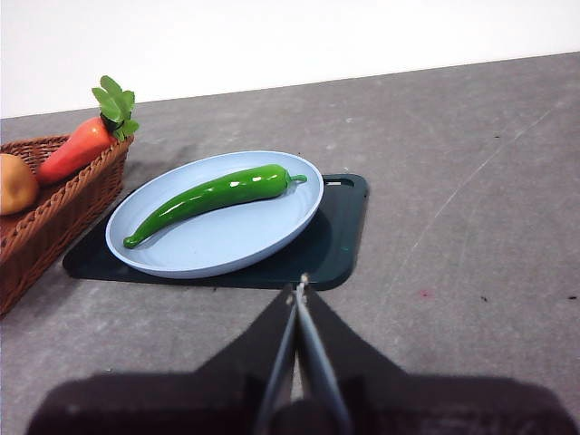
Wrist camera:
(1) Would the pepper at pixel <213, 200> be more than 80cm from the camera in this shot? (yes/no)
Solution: no
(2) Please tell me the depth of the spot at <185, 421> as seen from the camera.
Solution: approximately 5.3cm
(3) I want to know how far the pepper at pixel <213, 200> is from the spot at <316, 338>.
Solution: approximately 31.7cm
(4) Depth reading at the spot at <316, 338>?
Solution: approximately 9.3cm
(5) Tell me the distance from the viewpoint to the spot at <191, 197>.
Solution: approximately 38.9cm
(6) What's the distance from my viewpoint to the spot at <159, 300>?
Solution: approximately 32.2cm
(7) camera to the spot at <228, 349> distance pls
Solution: approximately 8.8cm
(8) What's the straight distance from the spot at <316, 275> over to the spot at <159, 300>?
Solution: approximately 12.5cm
